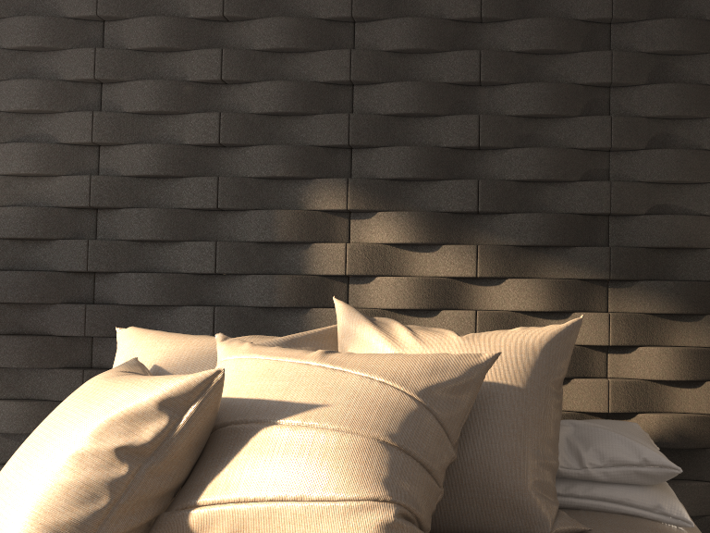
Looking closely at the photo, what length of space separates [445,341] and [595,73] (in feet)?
3.47

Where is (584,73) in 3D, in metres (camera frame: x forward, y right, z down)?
(2.41, 0.70, -0.59)

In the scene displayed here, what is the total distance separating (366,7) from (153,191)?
34.5 inches

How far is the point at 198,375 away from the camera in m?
1.50

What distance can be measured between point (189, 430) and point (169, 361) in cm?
49

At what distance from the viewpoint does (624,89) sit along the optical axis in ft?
7.89

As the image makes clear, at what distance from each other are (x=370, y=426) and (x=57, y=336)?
1520 mm

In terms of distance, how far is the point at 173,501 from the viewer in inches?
61.0

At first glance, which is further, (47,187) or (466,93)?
(47,187)

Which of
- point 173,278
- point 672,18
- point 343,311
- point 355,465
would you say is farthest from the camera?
point 173,278

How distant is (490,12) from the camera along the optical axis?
8.08ft

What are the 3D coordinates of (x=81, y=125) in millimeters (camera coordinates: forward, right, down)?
(2696, -832, -437)

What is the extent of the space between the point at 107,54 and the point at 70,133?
10.7 inches

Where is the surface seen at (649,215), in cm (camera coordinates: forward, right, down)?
(235, 88, -16)

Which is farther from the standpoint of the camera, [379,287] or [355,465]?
[379,287]

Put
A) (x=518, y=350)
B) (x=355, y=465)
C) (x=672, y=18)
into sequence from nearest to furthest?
(x=355, y=465)
(x=518, y=350)
(x=672, y=18)

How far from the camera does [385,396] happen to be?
5.10 feet

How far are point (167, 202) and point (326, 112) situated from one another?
570mm

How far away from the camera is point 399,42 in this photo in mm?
2515

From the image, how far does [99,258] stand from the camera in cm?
266

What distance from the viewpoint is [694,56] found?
2360mm

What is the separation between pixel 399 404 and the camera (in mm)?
1546

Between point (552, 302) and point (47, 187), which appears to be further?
point (47, 187)
